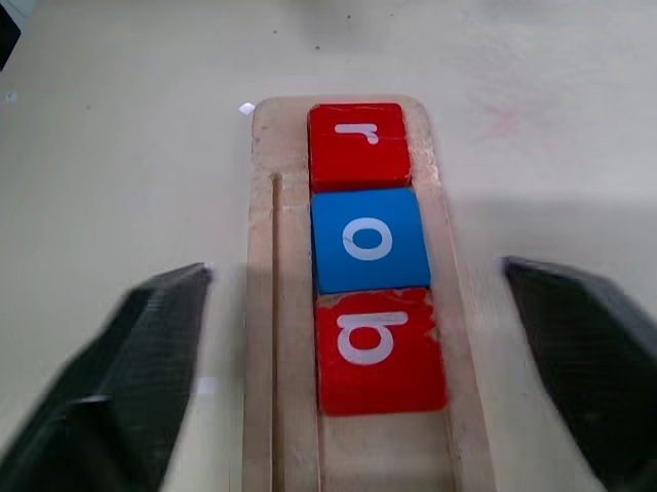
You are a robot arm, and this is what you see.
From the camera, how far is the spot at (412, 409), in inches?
3.5
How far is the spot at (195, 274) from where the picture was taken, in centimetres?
8.6
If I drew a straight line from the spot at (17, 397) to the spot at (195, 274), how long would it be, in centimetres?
6.0
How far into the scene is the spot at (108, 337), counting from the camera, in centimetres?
6.3
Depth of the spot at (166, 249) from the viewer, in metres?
0.115
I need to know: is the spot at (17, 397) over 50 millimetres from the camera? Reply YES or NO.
YES
